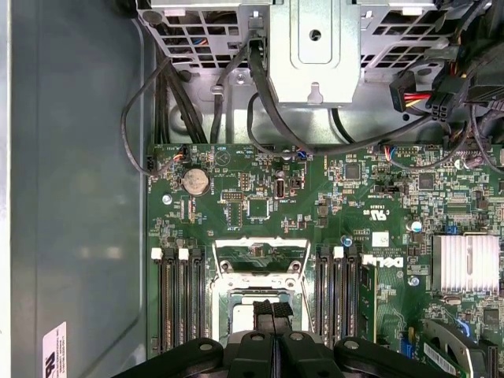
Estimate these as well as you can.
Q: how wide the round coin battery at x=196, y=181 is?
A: 2.3 cm
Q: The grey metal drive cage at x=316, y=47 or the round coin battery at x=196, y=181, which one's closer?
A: The grey metal drive cage
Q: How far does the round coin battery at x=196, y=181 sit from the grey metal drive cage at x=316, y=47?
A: 12.9 cm
